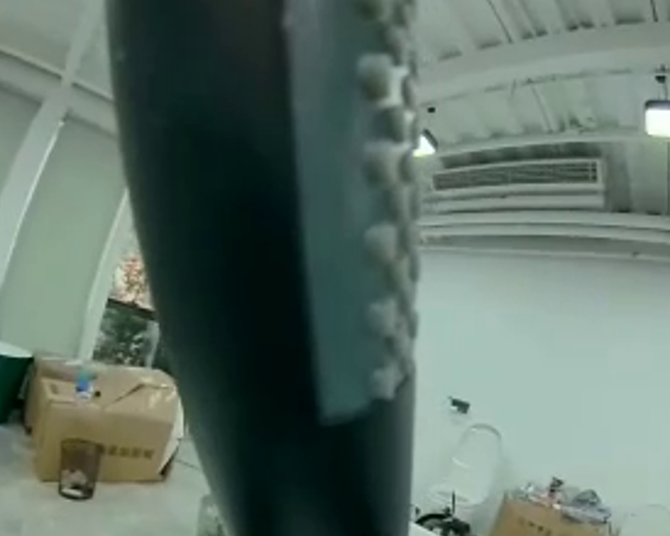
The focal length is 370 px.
Prompt: I'm trying to tell which is farther from the camera, point (470, 502) or point (458, 277).
A. point (470, 502) B. point (458, 277)
Response: B.

Prompt: i need the depth for point (226, 414)
Response: 0.2 feet.

Prompt: From where the camera stands, is point (84, 331) or point (250, 454) closer?
A. point (250, 454) B. point (84, 331)
Response: A.

Prompt: camera to point (368, 498) distance pls
Response: 0.2 feet.

Prompt: Estimate the distance from the camera to point (453, 194).
A. 17.3 feet B. 11.5 feet
Response: B.

Prompt: Checking: how far is point (458, 277) from point (368, 498)?
A. 6.1 feet B. 13.3 feet
Response: B.

Prompt: how far is it point (226, 414) to point (84, 331)
A. 23.3 feet B. 8.8 feet C. 14.3 feet D. 5.4 feet
Response: C.

